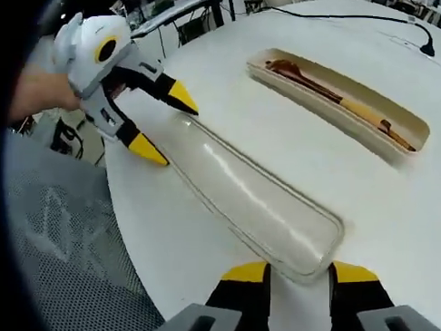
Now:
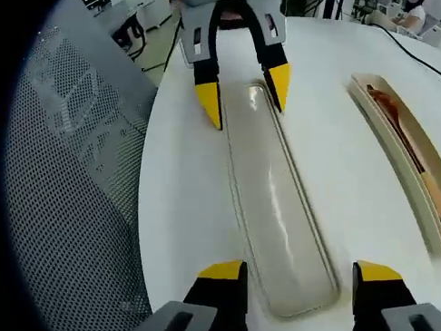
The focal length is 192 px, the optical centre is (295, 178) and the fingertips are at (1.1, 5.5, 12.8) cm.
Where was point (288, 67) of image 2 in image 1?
[179, 83]
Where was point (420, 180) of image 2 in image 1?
[341, 108]
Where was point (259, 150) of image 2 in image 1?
[208, 161]
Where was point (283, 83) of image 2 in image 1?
[185, 95]
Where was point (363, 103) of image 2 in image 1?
[266, 79]
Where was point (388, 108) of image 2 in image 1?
[290, 69]
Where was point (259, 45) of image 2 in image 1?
[149, 87]
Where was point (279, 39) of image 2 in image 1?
[159, 72]
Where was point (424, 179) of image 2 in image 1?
[344, 105]
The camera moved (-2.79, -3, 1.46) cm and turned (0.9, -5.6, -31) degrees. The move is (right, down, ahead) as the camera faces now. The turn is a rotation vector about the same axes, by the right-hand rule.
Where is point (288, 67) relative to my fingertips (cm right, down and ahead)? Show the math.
Match in image 1: (179, 83)
Lens distortion: too large to triangulate
Depth by eye ~ 16.1 cm
Right of the camera ~ -0.7 cm
Down from the camera ~ -10.6 cm
Offset = (right, down, depth) - fingertips = (-0.7, -10.6, 16.1) - (1.1, 5.5, 12.8) = (-1.8, -16.1, 3.3) cm
Is that point where the fingertips would close? no
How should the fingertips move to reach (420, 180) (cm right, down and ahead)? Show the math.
Match in image 1: (341, 108)
Lens distortion: too large to triangulate
Depth by eye ~ 14.7 cm
Right of the camera ~ 11.3 cm
Down from the camera ~ 0.2 cm
Offset = (right, down, depth) - fingertips = (11.3, 0.2, 14.7) - (1.1, 5.5, 12.8) = (10.2, -5.3, 1.9) cm
Is that point where the fingertips would close? no
